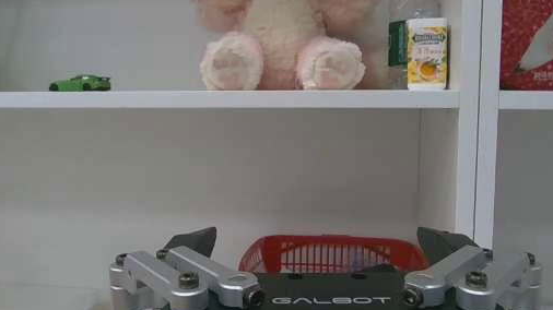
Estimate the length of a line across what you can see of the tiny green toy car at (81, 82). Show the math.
Real size ~ 8.2 cm
Opposite edges: (50, 82), (110, 82)
Apparent size = 110 - 50 = 60 px
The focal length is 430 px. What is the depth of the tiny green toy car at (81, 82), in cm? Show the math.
Distance from the camera = focal length * real size / apparent size = 430 * 8.2 / 60 = 58.8 cm
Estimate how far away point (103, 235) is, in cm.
75.3
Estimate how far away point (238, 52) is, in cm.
47.4
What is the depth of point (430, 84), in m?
0.474
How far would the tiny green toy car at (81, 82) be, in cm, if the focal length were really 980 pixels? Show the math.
Distance from the camera = focal length * real size / apparent size = 980 * 8.2 / 60 = 133.9 cm
